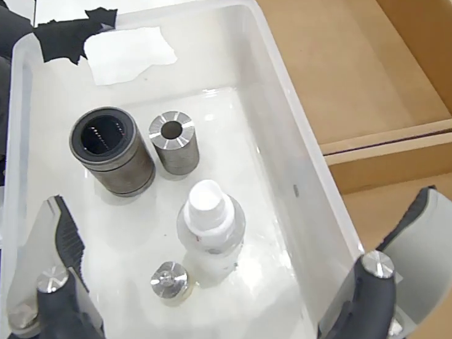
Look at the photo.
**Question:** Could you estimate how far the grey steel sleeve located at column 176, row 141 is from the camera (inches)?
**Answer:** Around 9.5 in.

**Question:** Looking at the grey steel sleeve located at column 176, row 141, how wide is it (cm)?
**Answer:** Around 3.6 cm.

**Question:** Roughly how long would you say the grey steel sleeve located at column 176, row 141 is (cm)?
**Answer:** Around 5.8 cm.

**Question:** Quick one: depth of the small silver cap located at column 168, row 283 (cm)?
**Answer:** Around 20.2 cm.

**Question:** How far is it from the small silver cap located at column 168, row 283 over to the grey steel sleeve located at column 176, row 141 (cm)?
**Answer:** Around 11.0 cm.

